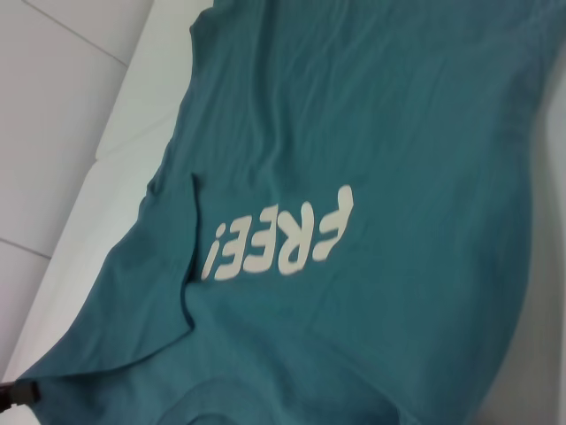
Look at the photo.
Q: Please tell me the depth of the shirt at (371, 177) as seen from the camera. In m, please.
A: 0.333
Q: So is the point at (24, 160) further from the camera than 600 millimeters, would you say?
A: Yes.
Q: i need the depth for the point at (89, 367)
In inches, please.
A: 19.6
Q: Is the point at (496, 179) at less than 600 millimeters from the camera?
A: Yes.
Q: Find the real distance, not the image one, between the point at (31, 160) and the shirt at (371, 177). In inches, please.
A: 29.8
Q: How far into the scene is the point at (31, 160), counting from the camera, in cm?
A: 91.1
